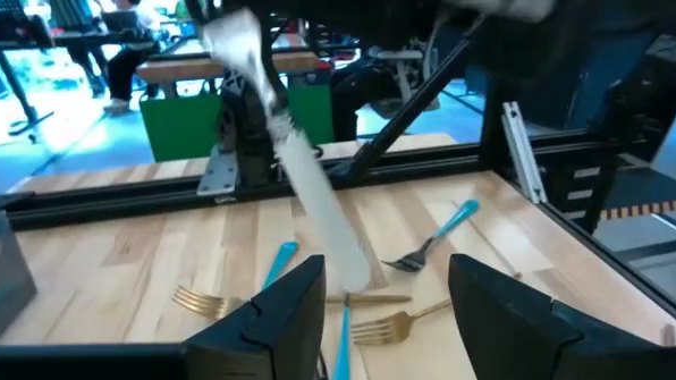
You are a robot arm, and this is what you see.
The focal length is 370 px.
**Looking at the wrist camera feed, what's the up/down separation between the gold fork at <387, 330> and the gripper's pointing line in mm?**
I'd say 152 mm down.

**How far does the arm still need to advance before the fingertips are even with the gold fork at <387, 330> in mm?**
The gold fork at <387, 330>: 164 mm.

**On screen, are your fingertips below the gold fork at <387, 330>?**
No.

